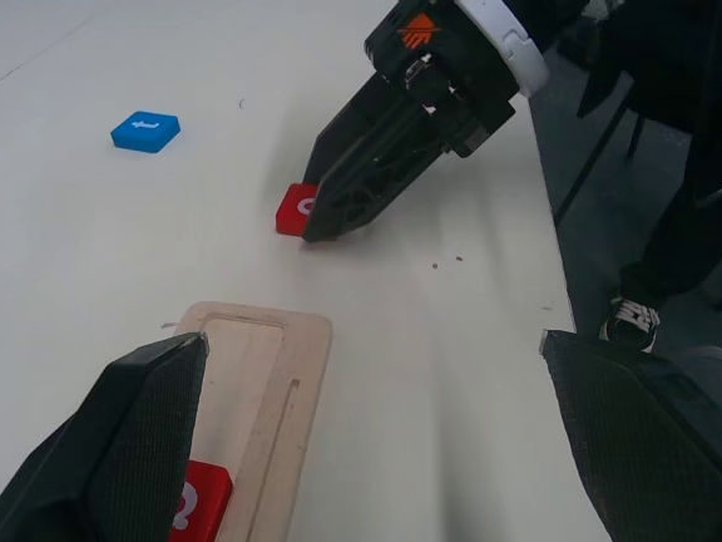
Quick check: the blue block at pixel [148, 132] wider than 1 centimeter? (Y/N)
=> Y
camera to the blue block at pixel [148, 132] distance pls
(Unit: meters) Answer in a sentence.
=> The z-distance from the camera to the blue block at pixel [148, 132] is 0.292 meters.
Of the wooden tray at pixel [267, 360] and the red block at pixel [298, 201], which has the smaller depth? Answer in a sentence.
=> Out of the wooden tray at pixel [267, 360] and the red block at pixel [298, 201], closest to the camera is the wooden tray.
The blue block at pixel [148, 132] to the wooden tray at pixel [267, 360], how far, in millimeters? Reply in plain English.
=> Straight-line distance, the blue block at pixel [148, 132] to the wooden tray at pixel [267, 360]: 187 millimeters.
